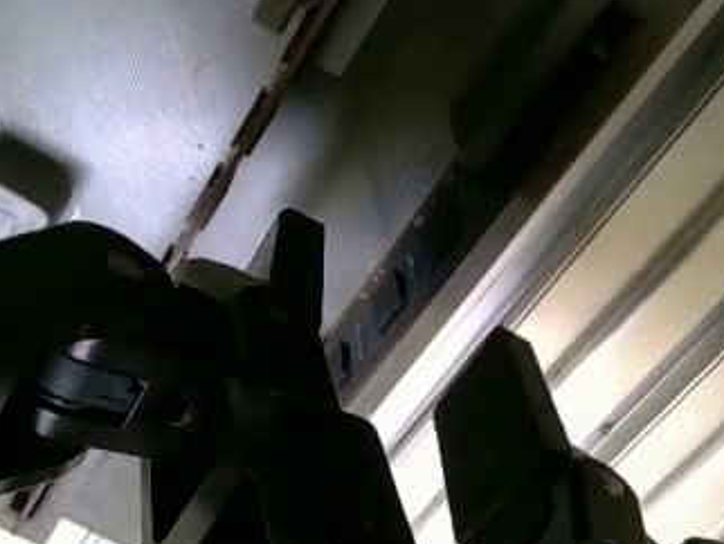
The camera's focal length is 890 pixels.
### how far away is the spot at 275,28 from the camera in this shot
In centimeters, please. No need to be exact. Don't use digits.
thirteen centimetres

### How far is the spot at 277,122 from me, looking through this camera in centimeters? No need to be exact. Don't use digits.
sixteen centimetres

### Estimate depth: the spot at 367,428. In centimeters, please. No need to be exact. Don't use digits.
ten centimetres

